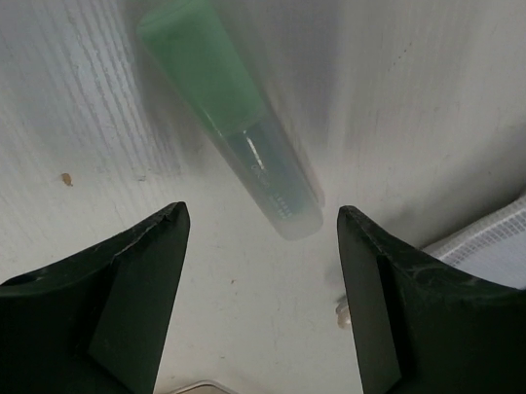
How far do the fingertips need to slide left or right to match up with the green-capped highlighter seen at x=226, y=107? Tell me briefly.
Approximately 1.1 cm left.

